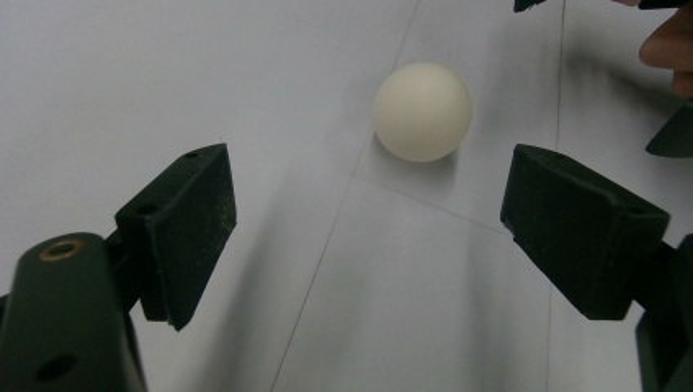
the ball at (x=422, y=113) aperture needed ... 3.8 cm
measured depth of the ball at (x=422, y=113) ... 13.0 cm
